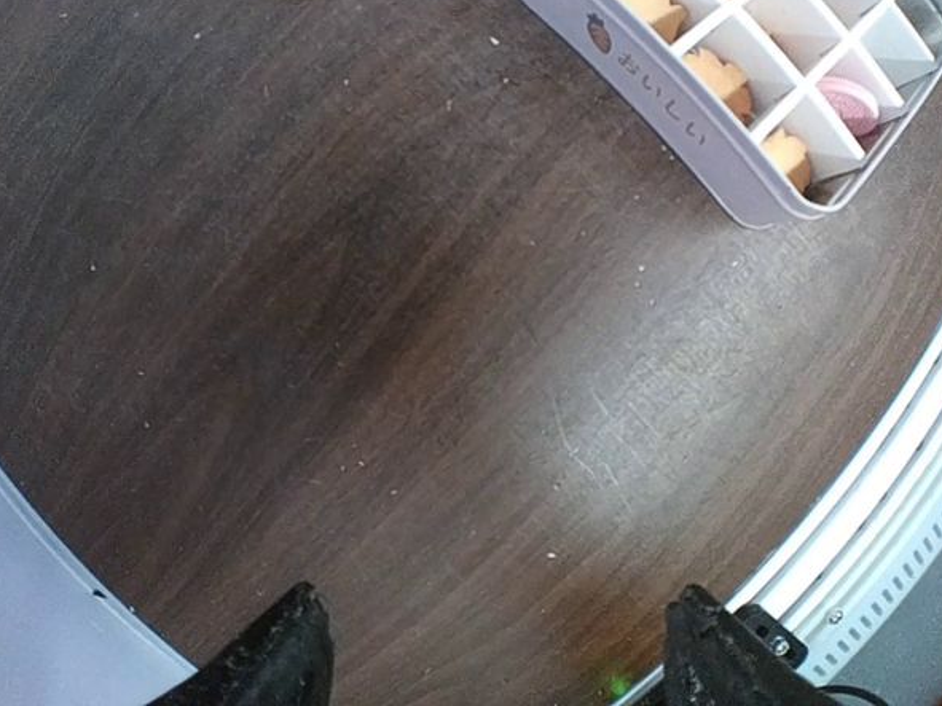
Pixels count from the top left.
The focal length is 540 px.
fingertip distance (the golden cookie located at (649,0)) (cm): 23.4
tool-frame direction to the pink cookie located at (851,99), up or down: up
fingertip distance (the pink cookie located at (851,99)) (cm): 25.2
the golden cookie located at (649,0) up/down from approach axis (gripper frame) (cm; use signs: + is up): 14.1
